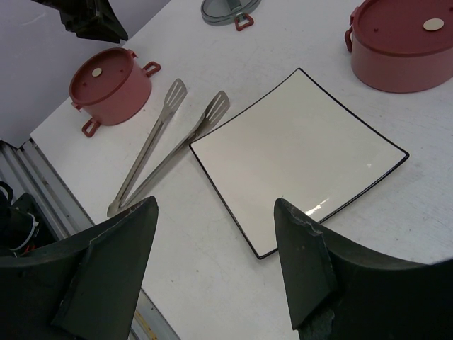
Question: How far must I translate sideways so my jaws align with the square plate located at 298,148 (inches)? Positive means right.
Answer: 4.1

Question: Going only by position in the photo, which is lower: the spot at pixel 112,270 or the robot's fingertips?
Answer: the spot at pixel 112,270

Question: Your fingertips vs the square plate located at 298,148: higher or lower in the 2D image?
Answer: lower

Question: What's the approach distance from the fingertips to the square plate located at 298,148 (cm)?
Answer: 19.0

